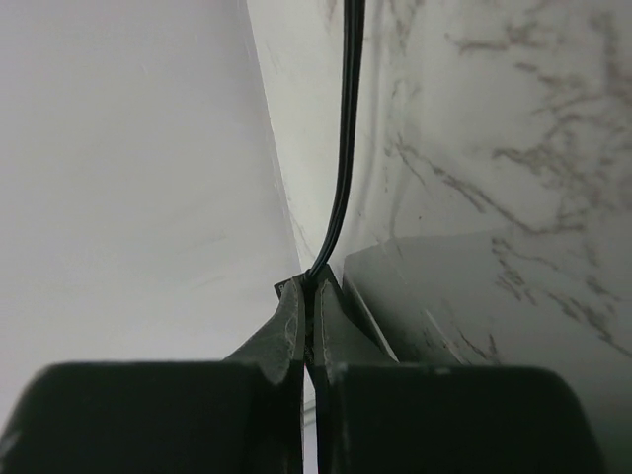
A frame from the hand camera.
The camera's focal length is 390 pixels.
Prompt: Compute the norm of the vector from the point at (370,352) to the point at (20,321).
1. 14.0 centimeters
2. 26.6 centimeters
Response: 2.

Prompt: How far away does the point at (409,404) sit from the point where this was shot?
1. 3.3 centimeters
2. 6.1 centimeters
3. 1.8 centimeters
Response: 1.

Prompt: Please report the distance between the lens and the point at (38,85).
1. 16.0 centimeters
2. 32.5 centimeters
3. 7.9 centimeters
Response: 1.

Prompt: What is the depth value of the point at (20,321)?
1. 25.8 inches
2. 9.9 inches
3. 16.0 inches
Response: 2.

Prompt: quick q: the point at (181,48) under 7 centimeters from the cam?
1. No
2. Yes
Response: 1.

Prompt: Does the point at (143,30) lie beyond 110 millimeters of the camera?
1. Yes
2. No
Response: 1.

